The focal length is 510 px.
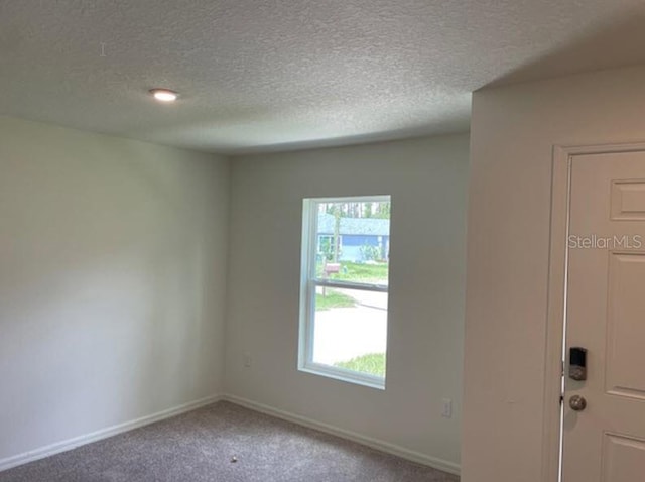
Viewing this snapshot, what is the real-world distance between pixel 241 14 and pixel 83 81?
1.17 meters

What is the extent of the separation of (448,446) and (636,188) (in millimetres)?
2179

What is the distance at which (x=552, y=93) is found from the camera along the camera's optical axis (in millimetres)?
2184

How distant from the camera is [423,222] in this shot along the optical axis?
140 inches

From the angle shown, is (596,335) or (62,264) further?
(62,264)

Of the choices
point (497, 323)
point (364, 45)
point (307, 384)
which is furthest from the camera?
point (307, 384)

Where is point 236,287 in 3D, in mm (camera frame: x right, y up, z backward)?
(-793, -431, -4688)

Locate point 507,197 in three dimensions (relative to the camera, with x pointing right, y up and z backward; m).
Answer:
(0.83, 0.20, -2.28)

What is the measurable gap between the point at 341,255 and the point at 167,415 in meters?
1.96

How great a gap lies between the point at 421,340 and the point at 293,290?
121cm

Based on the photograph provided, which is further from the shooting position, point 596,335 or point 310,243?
point 310,243

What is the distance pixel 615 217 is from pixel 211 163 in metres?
3.37

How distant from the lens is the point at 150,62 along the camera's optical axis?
6.90ft

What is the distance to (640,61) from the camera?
1.96 metres

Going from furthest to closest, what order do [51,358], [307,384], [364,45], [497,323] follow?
[307,384]
[51,358]
[497,323]
[364,45]

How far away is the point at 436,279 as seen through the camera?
3494 millimetres

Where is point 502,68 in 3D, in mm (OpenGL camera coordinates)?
(735, 706, -2080)

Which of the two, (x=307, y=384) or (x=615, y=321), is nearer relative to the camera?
(x=615, y=321)

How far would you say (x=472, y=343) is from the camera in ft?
7.79

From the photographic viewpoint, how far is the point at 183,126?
3383 mm

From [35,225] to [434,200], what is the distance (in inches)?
106

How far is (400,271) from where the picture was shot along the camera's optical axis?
3662 millimetres

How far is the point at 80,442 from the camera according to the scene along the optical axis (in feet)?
12.0
